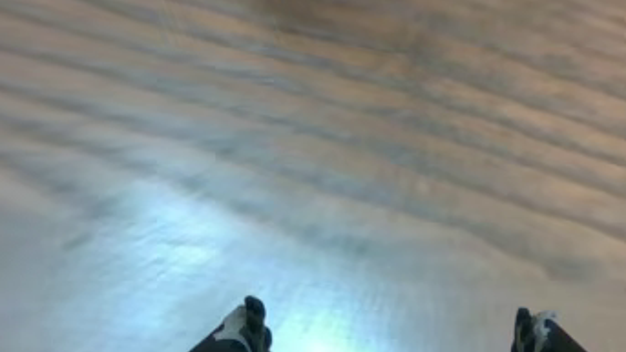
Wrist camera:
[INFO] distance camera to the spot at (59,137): 19.0 cm.
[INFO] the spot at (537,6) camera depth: 18.2 cm.
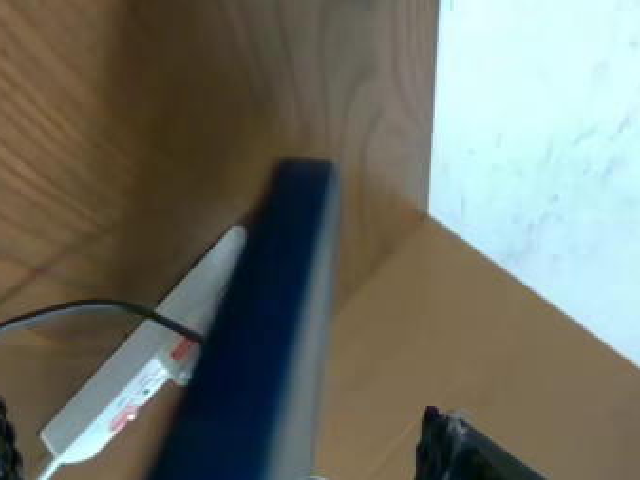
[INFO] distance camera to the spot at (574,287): 72.0 cm.
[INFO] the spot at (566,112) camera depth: 46.4 cm.
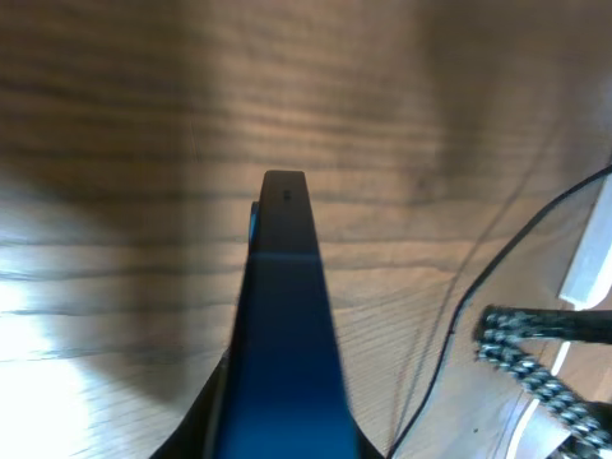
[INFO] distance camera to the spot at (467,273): 27.2 cm.
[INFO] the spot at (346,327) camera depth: 20.7 cm.
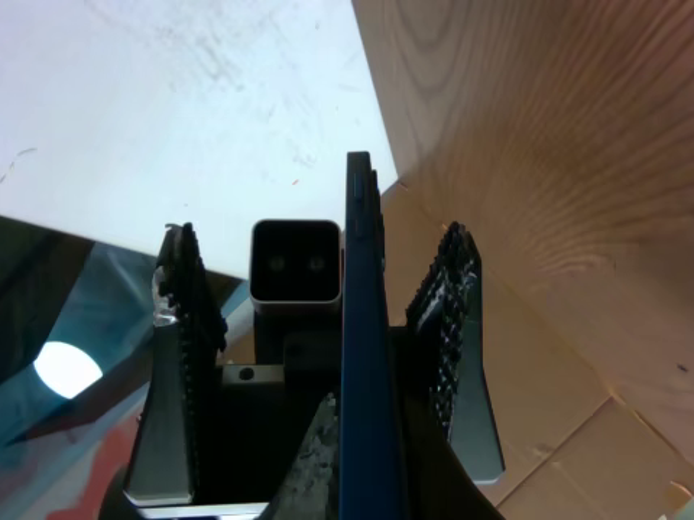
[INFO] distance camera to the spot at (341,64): 53.9 cm.
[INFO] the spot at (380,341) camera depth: 8.4 cm.
